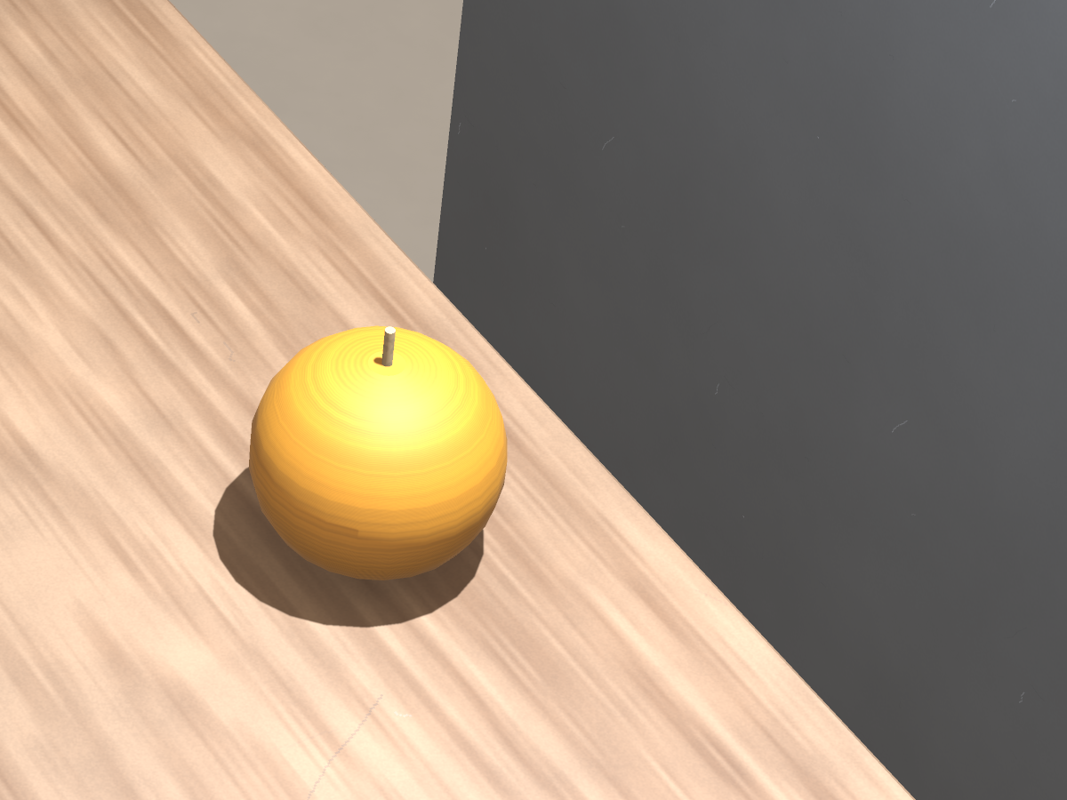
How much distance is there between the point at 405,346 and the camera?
79.4 centimetres

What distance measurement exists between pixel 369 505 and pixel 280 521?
2.6 centimetres

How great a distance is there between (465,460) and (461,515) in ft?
0.043

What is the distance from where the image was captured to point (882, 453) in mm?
1009

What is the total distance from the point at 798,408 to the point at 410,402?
0.927 feet

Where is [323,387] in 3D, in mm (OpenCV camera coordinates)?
(-49, -3, 783)

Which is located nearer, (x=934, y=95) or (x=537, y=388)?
(x=934, y=95)

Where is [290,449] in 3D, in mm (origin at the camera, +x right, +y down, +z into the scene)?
(-56, 11, 782)

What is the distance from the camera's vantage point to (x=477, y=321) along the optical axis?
1199 millimetres

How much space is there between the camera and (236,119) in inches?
37.24

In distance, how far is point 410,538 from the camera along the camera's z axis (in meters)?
0.784

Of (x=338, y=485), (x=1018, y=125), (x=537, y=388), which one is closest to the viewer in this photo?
(x=338, y=485)

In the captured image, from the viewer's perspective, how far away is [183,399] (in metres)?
0.856

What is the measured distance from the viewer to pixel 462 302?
1204mm

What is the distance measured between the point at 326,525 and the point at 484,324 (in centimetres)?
41.8

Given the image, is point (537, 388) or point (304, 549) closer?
point (304, 549)

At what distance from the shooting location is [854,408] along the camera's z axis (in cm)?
101.4

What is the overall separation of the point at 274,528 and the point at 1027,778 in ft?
0.979

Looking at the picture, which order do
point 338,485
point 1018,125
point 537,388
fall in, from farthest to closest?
point 537,388
point 1018,125
point 338,485

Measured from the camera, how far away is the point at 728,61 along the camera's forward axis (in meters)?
1.014

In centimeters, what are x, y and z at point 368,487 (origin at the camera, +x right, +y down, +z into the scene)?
(-3.8, 2.0, 77.6)

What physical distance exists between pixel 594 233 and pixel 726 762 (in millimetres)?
360

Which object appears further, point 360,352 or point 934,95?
point 934,95
